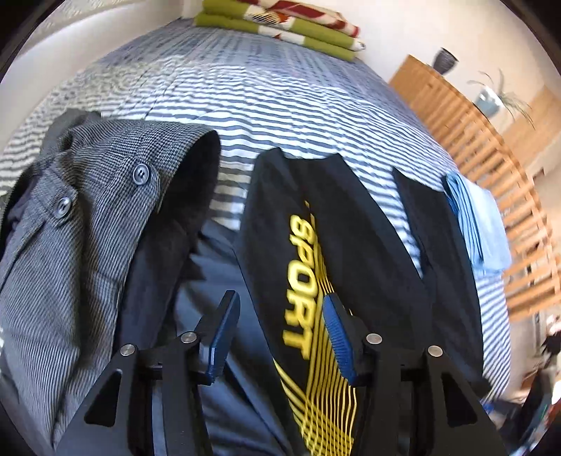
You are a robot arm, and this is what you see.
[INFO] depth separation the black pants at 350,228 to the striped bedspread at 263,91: 9 centimeters.
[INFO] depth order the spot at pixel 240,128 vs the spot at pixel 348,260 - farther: The spot at pixel 240,128.
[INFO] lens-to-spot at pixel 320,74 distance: 54 centimeters.
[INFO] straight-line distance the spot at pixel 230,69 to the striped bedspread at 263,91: 13 centimeters.
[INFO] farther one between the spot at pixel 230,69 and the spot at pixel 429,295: The spot at pixel 230,69.
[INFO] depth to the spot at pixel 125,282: 12 centimeters.
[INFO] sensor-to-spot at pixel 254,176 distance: 22 centimeters.
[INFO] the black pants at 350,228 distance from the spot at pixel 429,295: 16 centimeters.
